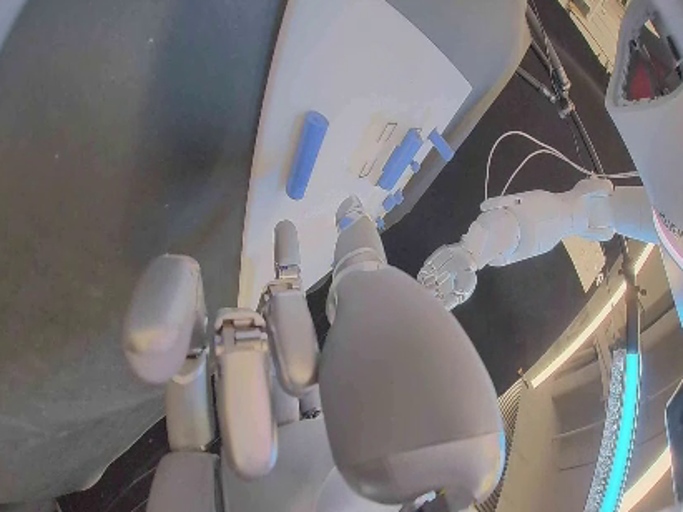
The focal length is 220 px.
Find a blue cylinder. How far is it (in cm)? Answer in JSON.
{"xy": [314, 127], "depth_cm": 11.0}
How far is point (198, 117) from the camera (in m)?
0.073
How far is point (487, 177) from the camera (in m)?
0.633
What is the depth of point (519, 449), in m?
1.488
